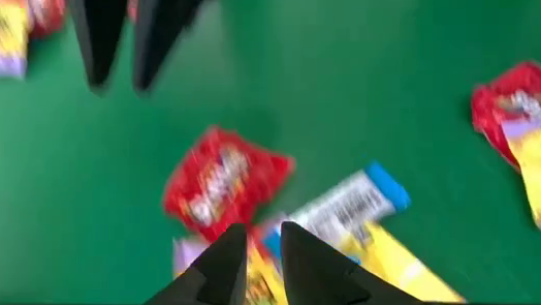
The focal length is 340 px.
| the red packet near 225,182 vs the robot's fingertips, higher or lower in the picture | Higher. |
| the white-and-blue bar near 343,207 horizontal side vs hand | Right. |
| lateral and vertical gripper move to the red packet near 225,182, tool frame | 0.7 inches left / 0.9 inches down. |
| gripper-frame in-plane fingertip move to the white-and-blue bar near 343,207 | 2.2 inches right / 1.3 inches down. |
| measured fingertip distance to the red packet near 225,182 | 4.8 inches. |
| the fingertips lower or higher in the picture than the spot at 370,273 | Higher. |
